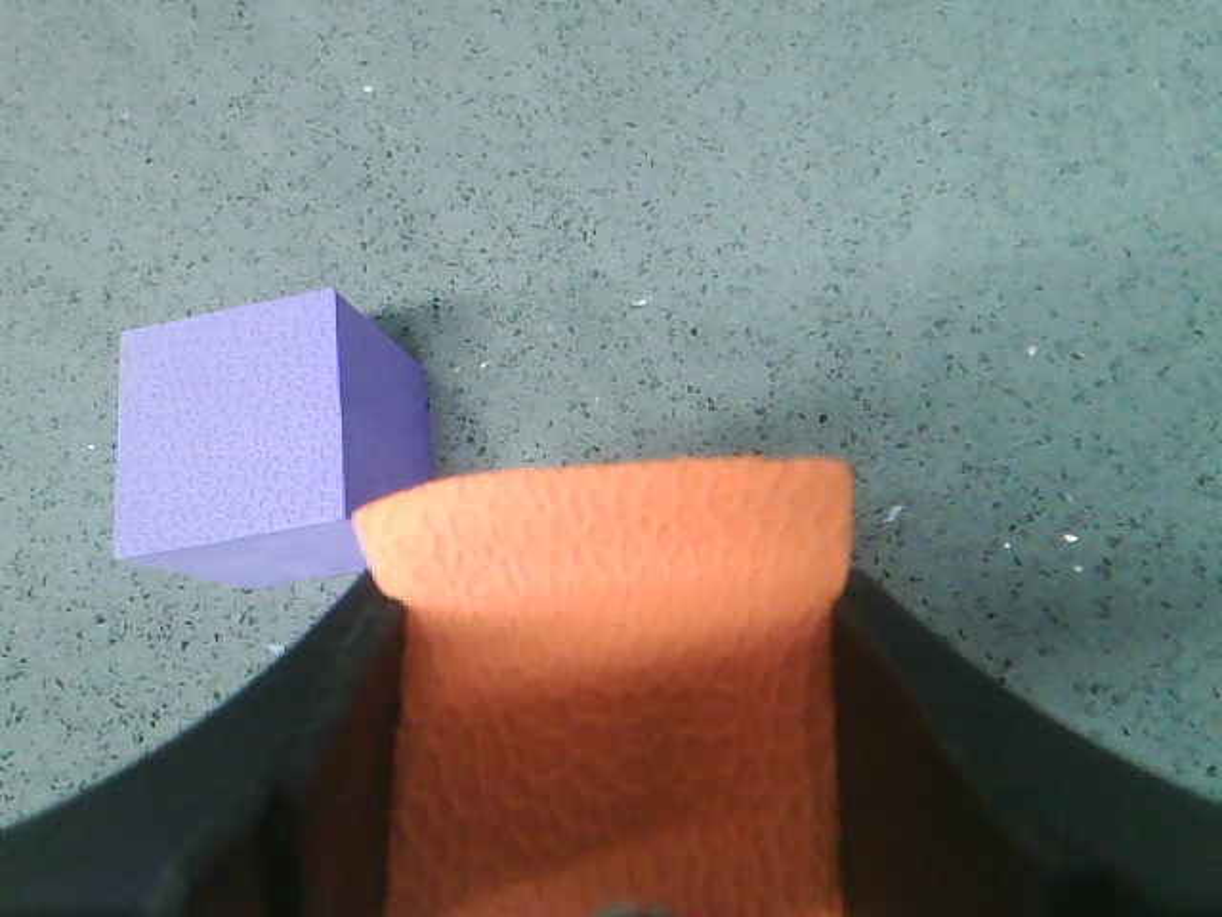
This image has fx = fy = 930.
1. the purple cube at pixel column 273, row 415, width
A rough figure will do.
Approx. 81 mm
